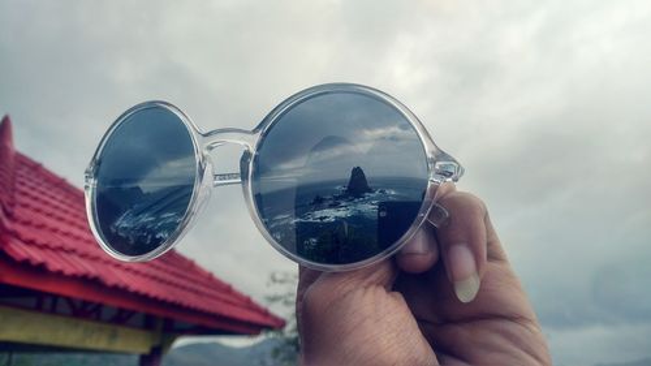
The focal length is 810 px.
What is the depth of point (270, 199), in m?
0.254
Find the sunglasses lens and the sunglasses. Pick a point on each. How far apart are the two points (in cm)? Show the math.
Sunglasses lens: at (340, 177), depth ≈ 24.5 cm
Sunglasses: at (285, 177), depth ≈ 25.4 cm
Offset in the image plane ≈ 1.7 cm
Depth offset = 25.4 - 24.5 = 0.9 cm
Distance = √(offset in the image plane² + depth offset²) = √(1.7² + 0.9²) = 1.9 cm
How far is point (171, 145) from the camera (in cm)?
28.8
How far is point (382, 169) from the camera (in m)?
0.245
